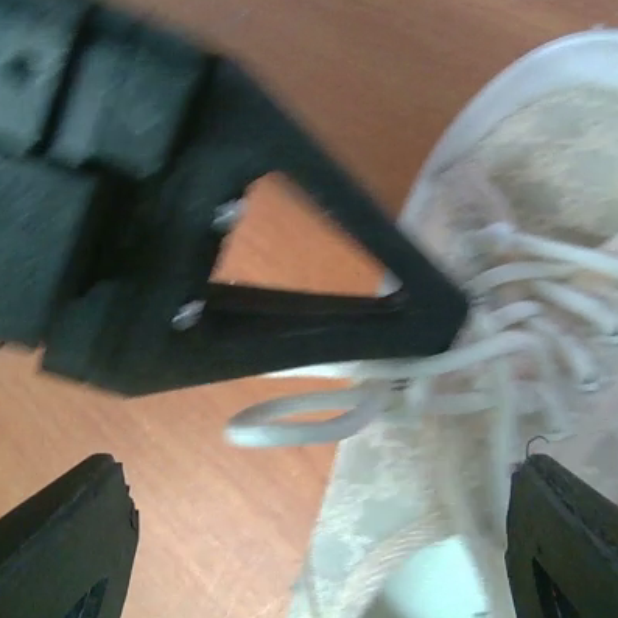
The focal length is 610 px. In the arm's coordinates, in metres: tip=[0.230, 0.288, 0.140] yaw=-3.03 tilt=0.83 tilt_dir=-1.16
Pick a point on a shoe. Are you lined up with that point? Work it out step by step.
Shoe: at (570, 201)
Where the gripper would land if lowered vertically: (398, 487)
Gap right in the image ≈ 0.052 m
Gap up in the image ≈ 0.087 m
Image right, in the arm's axes = (cos(yaw), sin(yaw)) = (cos(-3.03), sin(-3.03)) = (-0.994, -0.111)
Image up, in the arm's axes = (-sin(yaw), cos(yaw)) = (0.111, -0.994)
Move = gap right × image right + gap up × image up = 0.052 × (-0.994, -0.111) + 0.087 × (0.111, -0.994) = (-0.042, -0.092) m
Target = tip + move = (0.230, 0.288) + (-0.042, -0.092) = (0.188, 0.196) m
Distance to move = √((-0.042)² + (-0.092)²) = 0.101 m
Lined up (within 0.02 m)? 0.101 ≥ 0.02, so no
